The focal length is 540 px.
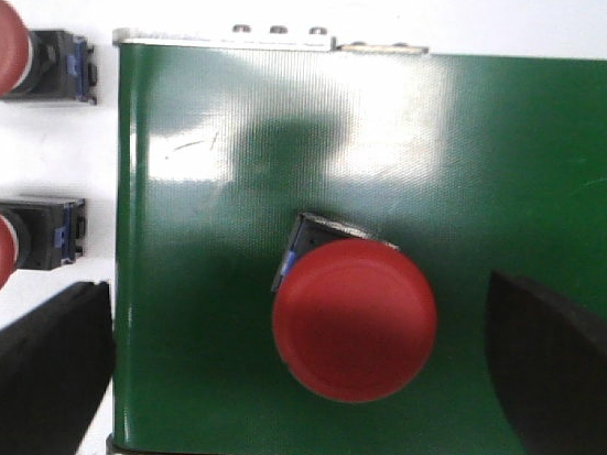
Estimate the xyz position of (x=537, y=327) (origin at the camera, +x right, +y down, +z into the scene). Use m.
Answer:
(0.038, 0.016, 0.089)

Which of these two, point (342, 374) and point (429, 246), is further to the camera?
point (429, 246)

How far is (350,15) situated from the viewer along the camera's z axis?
0.251 meters

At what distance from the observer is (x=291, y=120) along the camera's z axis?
0.626 ft

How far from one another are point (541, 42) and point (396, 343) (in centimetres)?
19.8

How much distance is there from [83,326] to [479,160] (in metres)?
0.149

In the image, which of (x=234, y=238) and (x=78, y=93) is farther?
(x=78, y=93)

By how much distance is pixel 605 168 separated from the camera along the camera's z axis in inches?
7.63

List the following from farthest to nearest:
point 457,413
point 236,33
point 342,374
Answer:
1. point 457,413
2. point 236,33
3. point 342,374

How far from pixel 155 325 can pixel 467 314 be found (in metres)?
0.114

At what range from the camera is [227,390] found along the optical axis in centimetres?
20.4

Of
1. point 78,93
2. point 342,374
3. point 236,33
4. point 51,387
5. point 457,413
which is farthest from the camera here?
point 78,93

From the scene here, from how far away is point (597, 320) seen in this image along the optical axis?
83 mm

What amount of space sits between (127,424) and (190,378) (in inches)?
1.14

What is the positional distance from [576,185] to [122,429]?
0.187m

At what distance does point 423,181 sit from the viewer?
19.4 cm

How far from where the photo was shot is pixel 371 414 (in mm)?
205

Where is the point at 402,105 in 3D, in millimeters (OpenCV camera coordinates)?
(35, -43, 190)

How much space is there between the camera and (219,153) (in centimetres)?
19.2

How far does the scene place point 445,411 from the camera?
20.5 cm

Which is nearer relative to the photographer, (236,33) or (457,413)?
(236,33)

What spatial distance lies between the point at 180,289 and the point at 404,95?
107 mm

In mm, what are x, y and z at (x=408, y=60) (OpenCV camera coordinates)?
(37, -59, 188)
